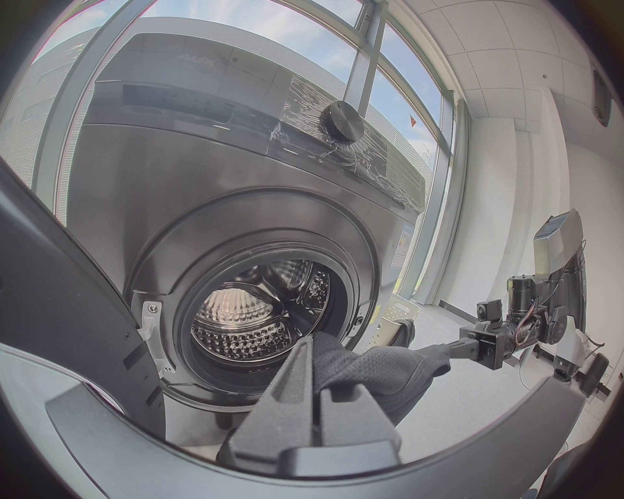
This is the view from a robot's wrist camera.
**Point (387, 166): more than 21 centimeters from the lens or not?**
yes

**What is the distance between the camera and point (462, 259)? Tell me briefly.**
Approximately 170.4 centimeters.

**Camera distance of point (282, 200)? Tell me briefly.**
20.0 centimeters, roughly.

